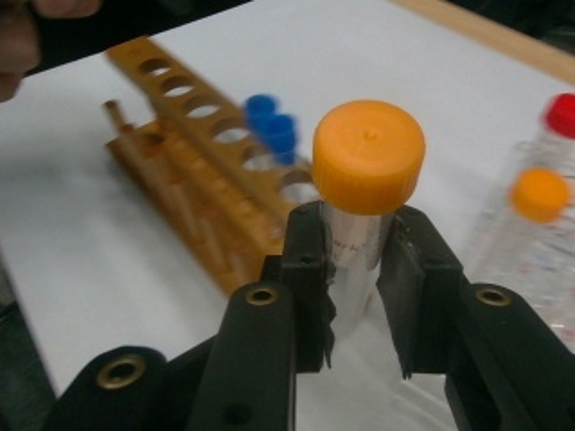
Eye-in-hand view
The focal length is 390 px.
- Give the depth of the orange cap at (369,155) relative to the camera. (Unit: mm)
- Approximately 55 mm
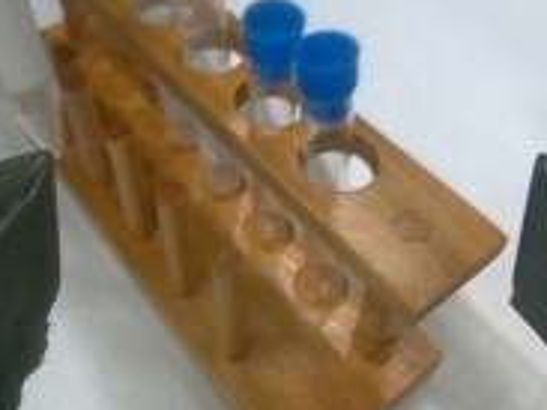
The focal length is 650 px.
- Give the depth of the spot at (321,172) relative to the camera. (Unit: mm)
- Approximately 182 mm
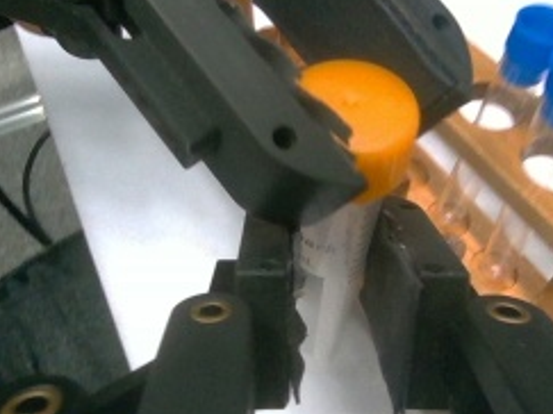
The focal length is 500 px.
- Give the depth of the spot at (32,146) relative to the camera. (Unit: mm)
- Approximately 1163 mm
